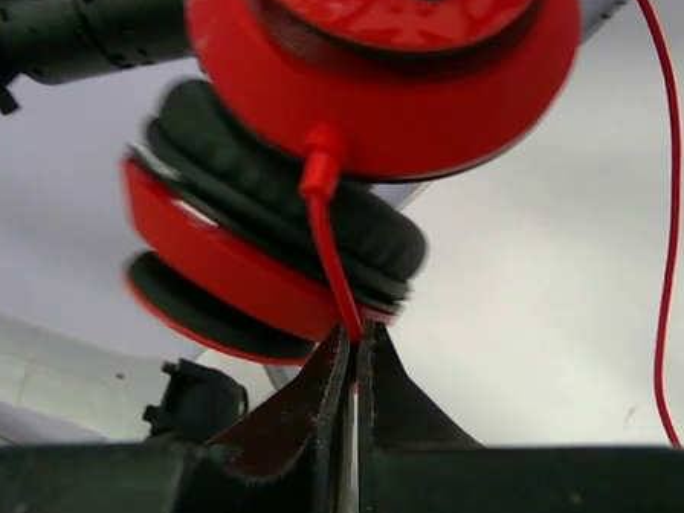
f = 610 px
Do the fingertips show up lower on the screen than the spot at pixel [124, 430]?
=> no
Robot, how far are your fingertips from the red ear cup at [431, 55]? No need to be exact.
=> 0.07 m
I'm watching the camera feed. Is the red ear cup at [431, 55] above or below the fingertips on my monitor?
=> above
